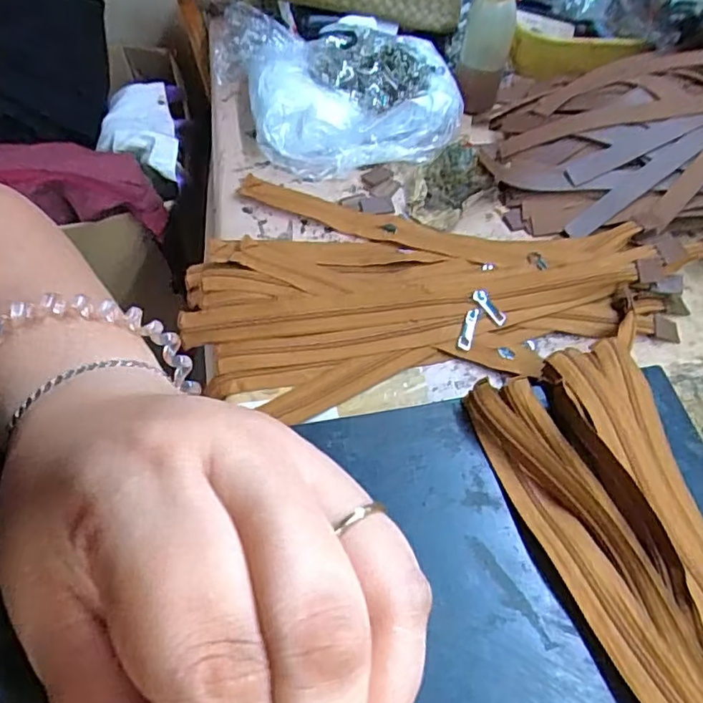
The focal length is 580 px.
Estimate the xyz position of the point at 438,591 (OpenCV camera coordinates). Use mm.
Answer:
(51, 142, 339)

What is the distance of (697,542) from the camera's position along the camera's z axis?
13.81 inches

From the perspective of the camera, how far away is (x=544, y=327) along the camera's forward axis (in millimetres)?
472

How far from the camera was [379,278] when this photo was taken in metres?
0.488

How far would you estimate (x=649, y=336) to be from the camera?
47.2 cm

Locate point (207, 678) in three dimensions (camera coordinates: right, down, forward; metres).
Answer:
(-0.023, 0.052, 0.091)

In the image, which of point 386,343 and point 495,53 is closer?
point 386,343

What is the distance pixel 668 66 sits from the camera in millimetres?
555

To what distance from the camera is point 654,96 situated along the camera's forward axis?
0.534 m

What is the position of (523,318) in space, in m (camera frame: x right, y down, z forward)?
(0.142, -0.027, 0.473)

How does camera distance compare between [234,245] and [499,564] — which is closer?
[499,564]

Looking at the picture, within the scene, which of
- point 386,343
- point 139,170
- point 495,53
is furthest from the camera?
point 139,170

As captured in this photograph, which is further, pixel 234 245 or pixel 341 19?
pixel 341 19

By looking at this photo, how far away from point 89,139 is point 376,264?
47.6 cm

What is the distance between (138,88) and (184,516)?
2.666 ft

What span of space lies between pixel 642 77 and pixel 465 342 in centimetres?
33.7

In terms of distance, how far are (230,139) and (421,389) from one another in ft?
1.111

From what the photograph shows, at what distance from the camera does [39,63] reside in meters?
0.719

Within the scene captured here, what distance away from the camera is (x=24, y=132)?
684 millimetres

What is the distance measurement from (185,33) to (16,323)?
27.11 inches

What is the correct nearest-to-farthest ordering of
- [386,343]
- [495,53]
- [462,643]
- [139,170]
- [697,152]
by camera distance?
1. [462,643]
2. [386,343]
3. [697,152]
4. [495,53]
5. [139,170]

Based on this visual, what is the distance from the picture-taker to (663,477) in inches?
14.60

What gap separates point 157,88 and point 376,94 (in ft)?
1.211
